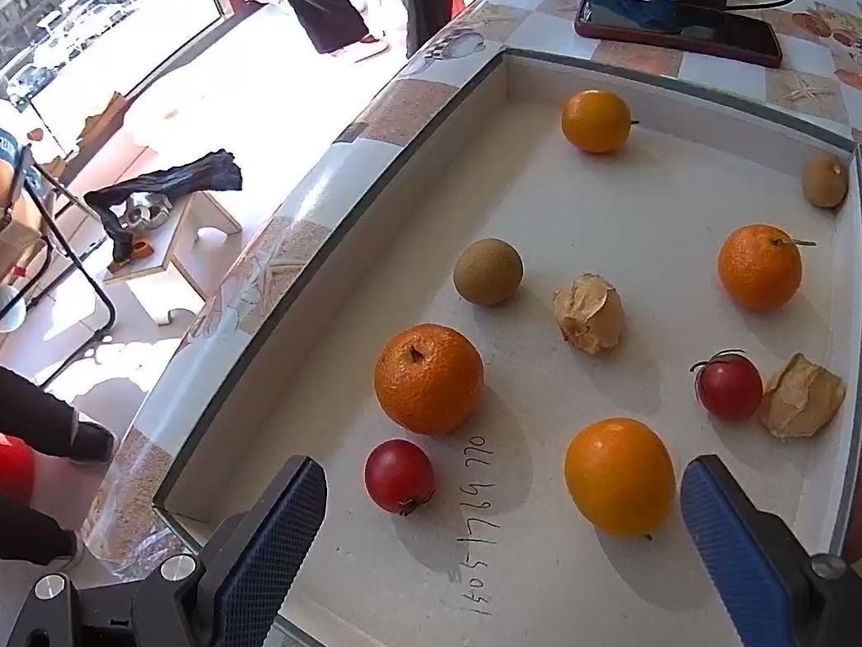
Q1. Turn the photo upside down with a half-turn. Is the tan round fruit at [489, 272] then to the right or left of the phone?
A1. right

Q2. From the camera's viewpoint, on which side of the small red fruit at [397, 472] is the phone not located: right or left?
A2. left

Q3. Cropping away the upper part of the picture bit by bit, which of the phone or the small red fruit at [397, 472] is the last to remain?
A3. the small red fruit

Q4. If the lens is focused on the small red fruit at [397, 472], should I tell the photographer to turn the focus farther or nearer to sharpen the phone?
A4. farther

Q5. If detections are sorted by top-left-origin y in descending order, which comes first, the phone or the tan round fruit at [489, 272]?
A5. the tan round fruit

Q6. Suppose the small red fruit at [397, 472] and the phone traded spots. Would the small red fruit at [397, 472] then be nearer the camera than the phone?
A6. no

